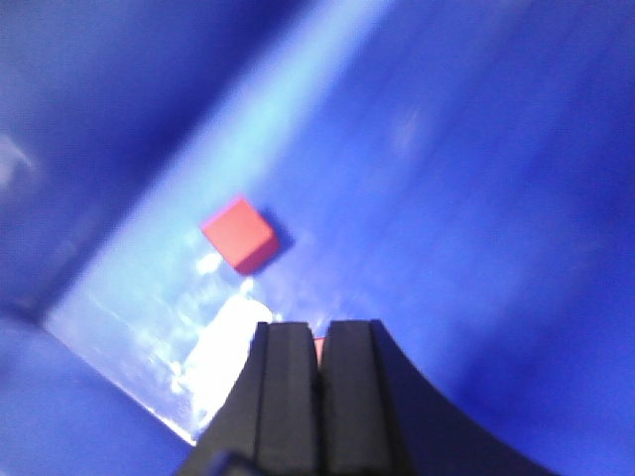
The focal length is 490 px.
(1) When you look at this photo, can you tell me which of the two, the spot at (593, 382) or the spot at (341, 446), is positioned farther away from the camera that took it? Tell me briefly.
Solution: The spot at (593, 382), it's more distant.
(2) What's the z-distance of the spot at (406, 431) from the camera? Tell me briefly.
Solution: Around 7.4 centimetres.
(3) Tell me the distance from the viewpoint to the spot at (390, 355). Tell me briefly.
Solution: I'd say 9.8 centimetres.
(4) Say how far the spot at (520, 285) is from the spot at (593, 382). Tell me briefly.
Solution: Roughly 8.5 centimetres in a straight line.
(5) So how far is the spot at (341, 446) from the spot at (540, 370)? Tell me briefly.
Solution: About 28.2 centimetres.
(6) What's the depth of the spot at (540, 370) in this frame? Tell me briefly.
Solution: I'd estimate 31.7 centimetres.
